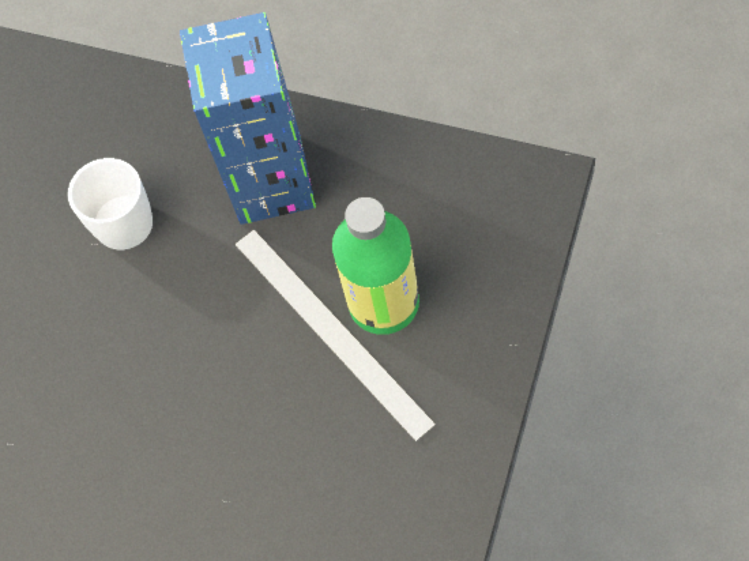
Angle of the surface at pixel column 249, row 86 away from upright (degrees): 90 degrees
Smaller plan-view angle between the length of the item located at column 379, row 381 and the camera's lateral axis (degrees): 50 degrees
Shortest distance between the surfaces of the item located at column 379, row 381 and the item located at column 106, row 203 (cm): 7.8 cm
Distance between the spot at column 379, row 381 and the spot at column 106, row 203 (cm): 30.4 cm
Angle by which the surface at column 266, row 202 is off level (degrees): 90 degrees
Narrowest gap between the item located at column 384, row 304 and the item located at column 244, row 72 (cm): 8.1 cm
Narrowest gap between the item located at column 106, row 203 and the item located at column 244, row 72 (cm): 7.1 cm
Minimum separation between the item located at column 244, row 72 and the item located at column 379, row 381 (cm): 1.0 cm
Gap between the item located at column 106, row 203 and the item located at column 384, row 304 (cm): 18.7 cm
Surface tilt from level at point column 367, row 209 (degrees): 0 degrees
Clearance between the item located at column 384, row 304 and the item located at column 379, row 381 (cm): 1.0 cm
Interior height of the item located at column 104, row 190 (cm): 5.7 cm
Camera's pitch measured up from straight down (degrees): 25 degrees
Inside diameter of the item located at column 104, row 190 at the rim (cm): 5.7 cm
